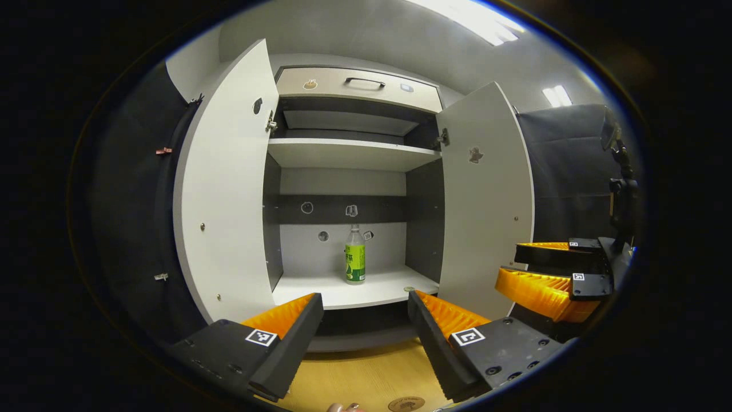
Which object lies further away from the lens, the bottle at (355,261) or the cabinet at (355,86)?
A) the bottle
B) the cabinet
A
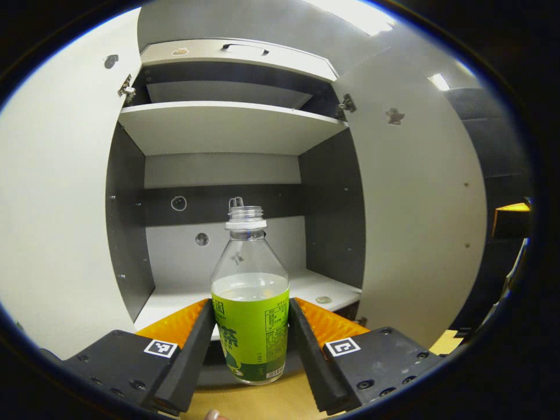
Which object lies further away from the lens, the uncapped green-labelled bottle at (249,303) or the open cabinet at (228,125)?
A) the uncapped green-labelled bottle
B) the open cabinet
B
